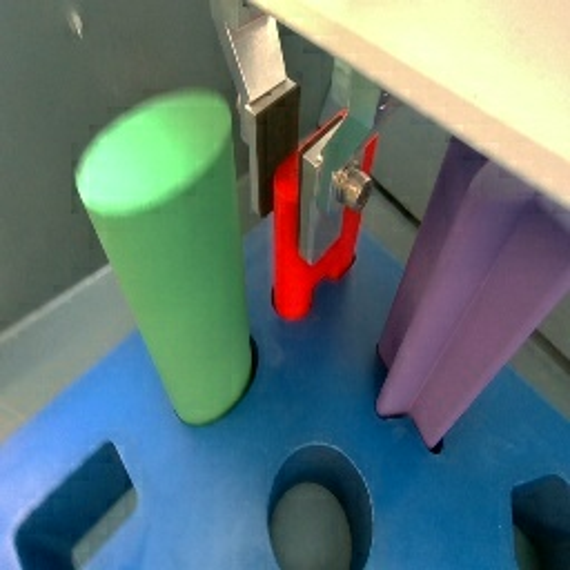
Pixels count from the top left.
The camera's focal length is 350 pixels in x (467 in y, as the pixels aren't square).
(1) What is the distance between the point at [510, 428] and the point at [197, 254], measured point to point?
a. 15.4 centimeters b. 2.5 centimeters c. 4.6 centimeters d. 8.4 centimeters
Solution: a.
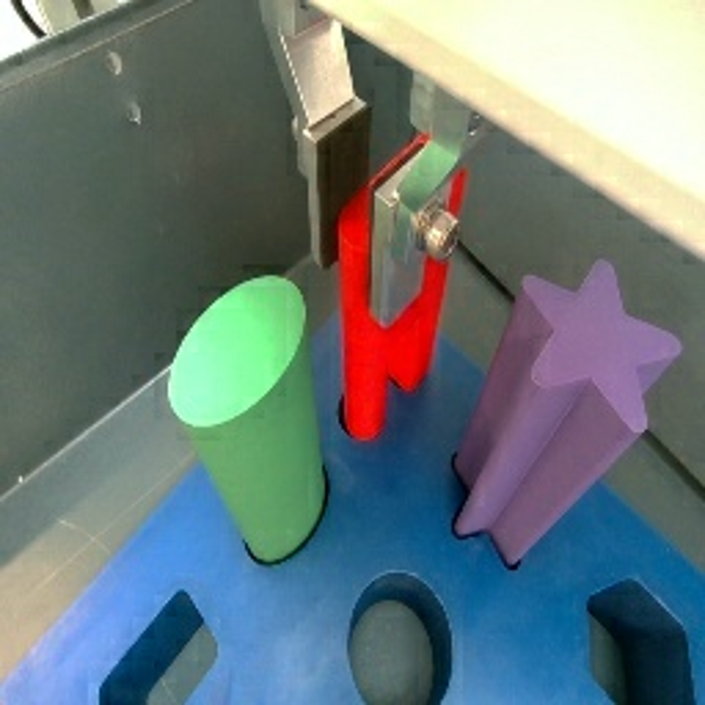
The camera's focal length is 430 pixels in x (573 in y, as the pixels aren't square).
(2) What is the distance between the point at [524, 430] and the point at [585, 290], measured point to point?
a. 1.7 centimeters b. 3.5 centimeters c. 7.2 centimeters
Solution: b.
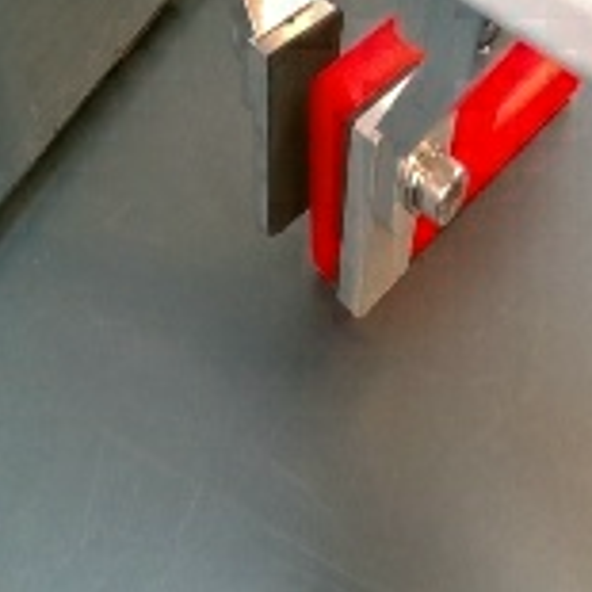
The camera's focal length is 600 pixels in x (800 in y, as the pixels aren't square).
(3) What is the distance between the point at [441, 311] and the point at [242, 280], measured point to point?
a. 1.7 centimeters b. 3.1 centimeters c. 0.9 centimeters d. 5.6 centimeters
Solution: d.
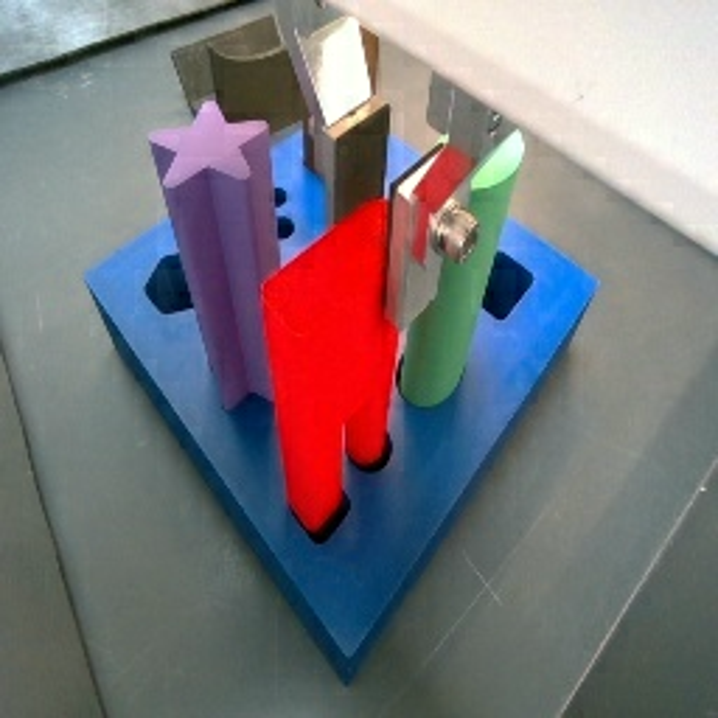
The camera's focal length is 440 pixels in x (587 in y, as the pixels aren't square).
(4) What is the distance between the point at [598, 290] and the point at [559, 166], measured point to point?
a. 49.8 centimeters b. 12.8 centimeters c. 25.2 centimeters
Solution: b.
